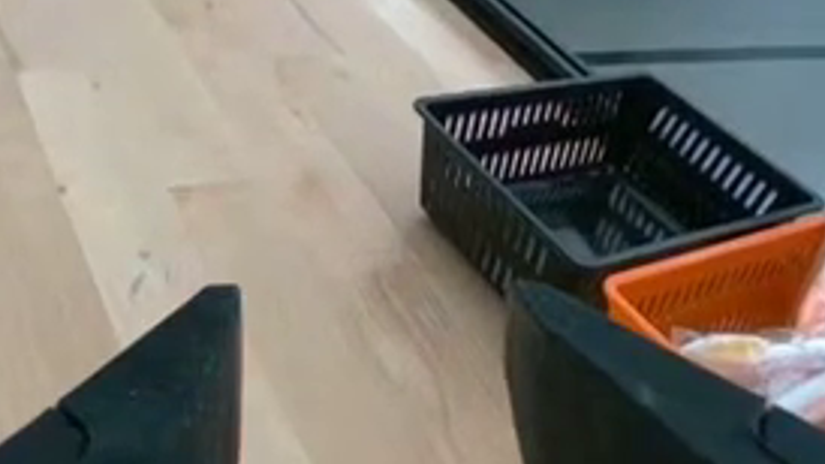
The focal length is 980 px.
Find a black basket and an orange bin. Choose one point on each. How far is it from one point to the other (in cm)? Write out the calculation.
Black basket: at (582, 176), depth ≈ 49.7 cm
Orange bin: at (730, 287), depth ≈ 38.1 cm
Difference across the image ≈ 4.7 cm
Depth difference = 49.7 − 38.1 = 11.6 cm
Distance = √(difference across the image² + depth difference²) = √(4.7² + 11.6²) = 12.5 cm
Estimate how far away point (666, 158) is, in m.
0.485
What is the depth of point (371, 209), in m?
0.443
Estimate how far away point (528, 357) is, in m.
0.097
